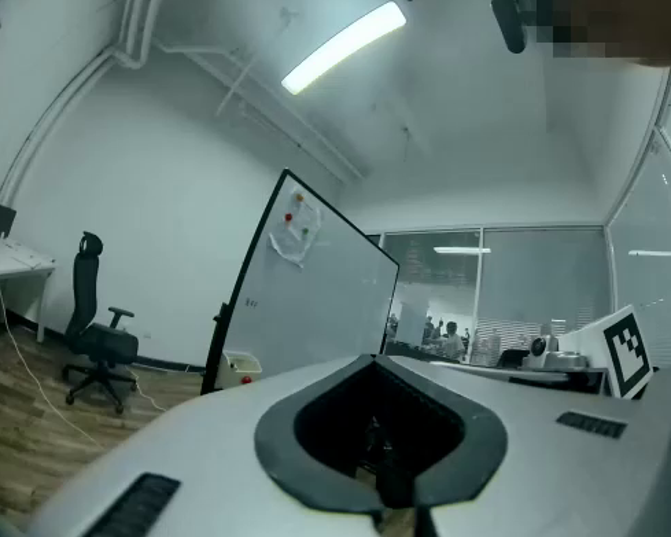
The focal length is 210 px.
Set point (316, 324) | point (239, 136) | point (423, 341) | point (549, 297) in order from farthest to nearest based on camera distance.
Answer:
point (239, 136) > point (423, 341) > point (549, 297) > point (316, 324)

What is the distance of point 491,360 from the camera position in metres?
1.46

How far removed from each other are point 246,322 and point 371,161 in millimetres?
3150

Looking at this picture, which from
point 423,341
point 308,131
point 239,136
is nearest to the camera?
point 423,341

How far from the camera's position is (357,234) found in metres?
1.21

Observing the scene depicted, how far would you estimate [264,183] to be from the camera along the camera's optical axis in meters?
2.72

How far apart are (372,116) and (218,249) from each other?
2572 millimetres

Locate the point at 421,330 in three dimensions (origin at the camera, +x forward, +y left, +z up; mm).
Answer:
(2024, -893, -668)

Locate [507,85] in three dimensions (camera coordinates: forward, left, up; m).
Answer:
(1.199, -1.681, 1.877)

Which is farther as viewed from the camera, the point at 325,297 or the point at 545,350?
the point at 325,297

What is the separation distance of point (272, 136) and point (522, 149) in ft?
11.04

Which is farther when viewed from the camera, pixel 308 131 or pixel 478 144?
pixel 308 131

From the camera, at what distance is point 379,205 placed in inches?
113.88

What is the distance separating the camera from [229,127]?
7.406 feet

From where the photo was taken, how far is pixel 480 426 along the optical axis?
0.144 ft

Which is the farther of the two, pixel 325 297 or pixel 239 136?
pixel 239 136

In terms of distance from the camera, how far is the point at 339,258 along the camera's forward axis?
1114 mm

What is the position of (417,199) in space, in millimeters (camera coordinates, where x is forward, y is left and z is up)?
(2475, -1066, 904)

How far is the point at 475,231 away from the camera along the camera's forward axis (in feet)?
6.15

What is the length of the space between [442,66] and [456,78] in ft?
0.67

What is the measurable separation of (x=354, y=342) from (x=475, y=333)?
1.23 meters

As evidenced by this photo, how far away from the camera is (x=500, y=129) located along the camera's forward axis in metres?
1.70

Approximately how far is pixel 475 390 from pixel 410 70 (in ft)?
8.69
